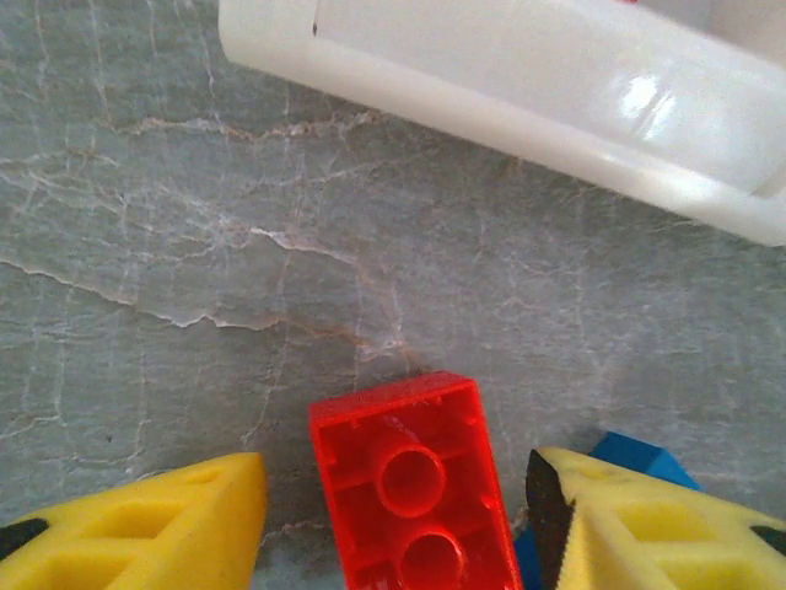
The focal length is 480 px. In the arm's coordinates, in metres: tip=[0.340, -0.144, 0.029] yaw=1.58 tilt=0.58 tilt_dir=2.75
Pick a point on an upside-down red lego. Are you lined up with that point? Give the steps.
Upside-down red lego: pixel (412, 479)
Going straight down, the gripper lands at: (393, 475)
Gap right in the image: about 0.003 m
Gap up in the image: about 0.000 m
Image right, in the arm's axes = (cos(yaw), sin(yaw)) = (cos(1.58), sin(1.58)) = (-0.009, 1.000)
Image up, in the arm's axes = (-sin(yaw), cos(yaw)) = (-1.000, -0.009)
Move = gap right * image right + gap up * image up = 0.003 * (-0.009, 1.000) + 0.000 * (-1.000, -0.009) = (0.000, 0.003) m
Goal = tip + move = (0.340, -0.144) + (0.000, 0.003) = (0.340, -0.141) m
Length of the move = sqrt(0.000^2 + 0.003^2) = 0.003 m
Lined up (within 0.02 m)? 0.003 < 0.02, so yes
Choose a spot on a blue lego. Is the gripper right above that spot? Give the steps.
Blue lego: pixel (629, 454)
Going straight down, the gripper lands at: (393, 475)
Gap right in the image: about 0.056 m
Gap up in the image: about -0.002 m
Image right, in the arm's axes = (cos(yaw), sin(yaw)) = (cos(1.58), sin(1.58)) = (-0.009, 1.000)
Image up, in the arm's axes = (-sin(yaw), cos(yaw)) = (-1.000, -0.009)
Move = gap right * image right + gap up * image up = 0.056 * (-0.009, 1.000) + (-0.002) * (-1.000, -0.009) = (0.001, 0.056) m
Goal = tip + move = (0.340, -0.144) + (0.001, 0.056) = (0.341, -0.088) m
Length of the move = sqrt(0.001^2 + 0.056^2) = 0.056 m
Lined up (within 0.02 m)? 0.056 >= 0.02, so no
